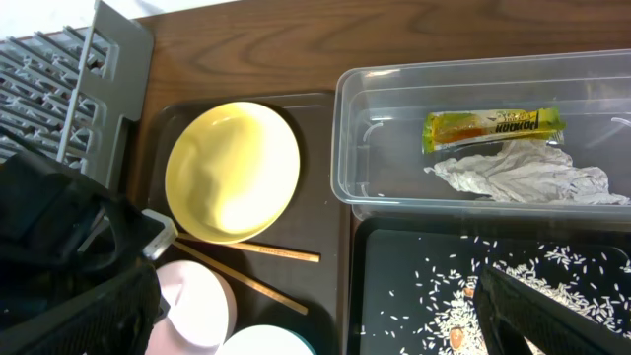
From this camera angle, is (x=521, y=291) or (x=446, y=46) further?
(x=446, y=46)

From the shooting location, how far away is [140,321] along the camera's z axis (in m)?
0.086

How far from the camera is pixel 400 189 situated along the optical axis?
1.194ft

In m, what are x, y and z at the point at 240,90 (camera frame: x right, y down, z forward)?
(-0.105, -0.124, 0.461)

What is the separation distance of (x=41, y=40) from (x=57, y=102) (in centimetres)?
9.1

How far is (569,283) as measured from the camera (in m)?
0.306

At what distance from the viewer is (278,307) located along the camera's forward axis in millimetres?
366

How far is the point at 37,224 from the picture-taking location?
21.7 cm

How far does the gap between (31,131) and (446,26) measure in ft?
2.159

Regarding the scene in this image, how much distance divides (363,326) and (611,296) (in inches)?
9.21

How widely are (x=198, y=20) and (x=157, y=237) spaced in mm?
374

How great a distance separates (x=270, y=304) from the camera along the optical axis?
1.209 feet

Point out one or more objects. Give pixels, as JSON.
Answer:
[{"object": "clear plastic tub", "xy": [347, 139]}]

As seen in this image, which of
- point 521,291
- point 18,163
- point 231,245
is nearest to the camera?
point 521,291

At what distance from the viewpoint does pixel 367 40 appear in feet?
1.423

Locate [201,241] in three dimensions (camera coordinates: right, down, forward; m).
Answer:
(-0.142, 0.083, 0.408)

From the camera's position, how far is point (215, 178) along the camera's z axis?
0.427 metres

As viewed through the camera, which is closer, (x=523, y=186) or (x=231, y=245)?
(x=523, y=186)
